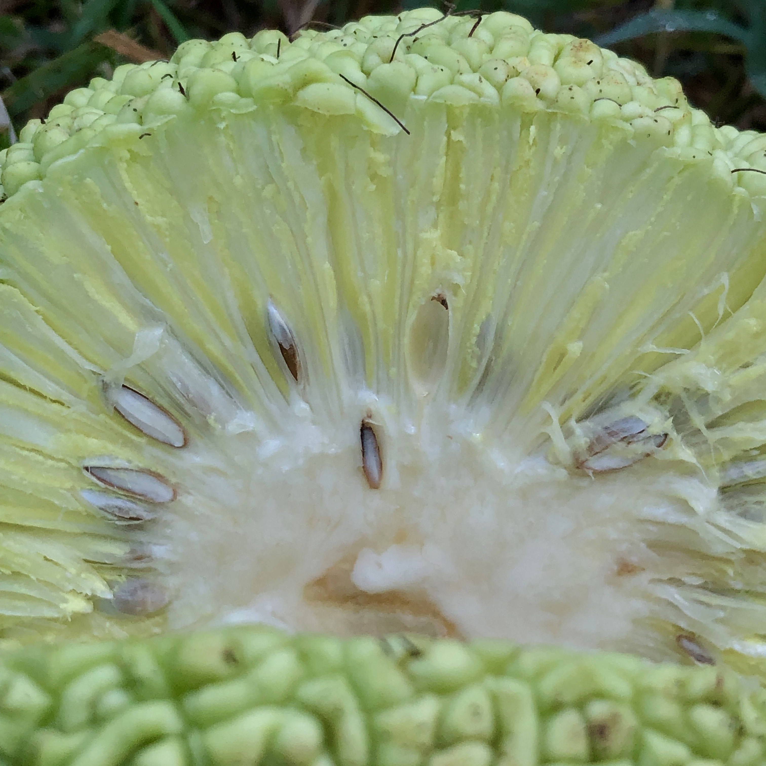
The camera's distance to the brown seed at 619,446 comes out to 0.13 meters.
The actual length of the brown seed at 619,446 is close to 0.01 meters.
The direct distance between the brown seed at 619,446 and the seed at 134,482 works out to 0.05 meters.
